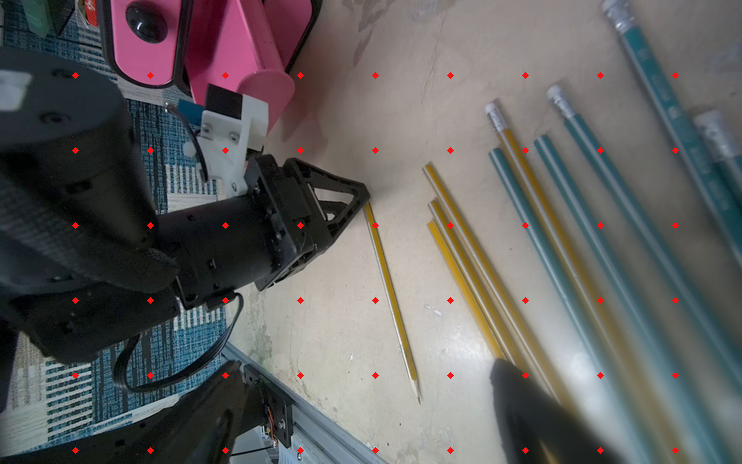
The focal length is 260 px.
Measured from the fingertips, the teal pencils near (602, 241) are 0.128 metres away.
